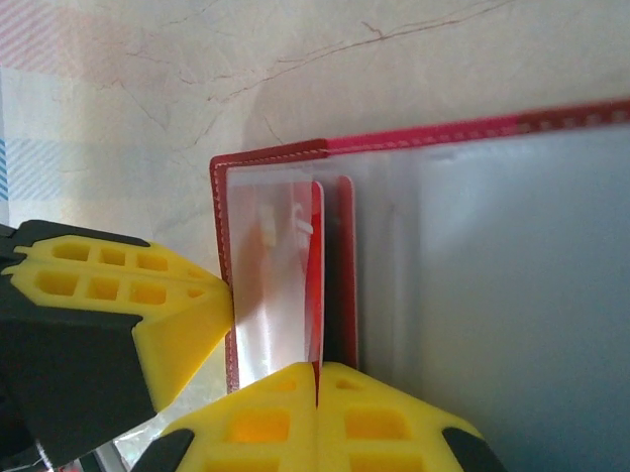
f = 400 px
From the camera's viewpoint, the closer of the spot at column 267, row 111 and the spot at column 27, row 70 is the spot at column 267, row 111.
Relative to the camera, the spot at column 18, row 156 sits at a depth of 16.3 in.
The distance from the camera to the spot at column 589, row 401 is 2.7 in.
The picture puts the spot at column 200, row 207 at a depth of 6.2 in.
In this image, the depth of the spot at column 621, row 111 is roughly 2.5 in.
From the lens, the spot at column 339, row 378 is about 3.2 in away.
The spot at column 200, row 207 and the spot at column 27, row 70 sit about 12.3 in from each other.
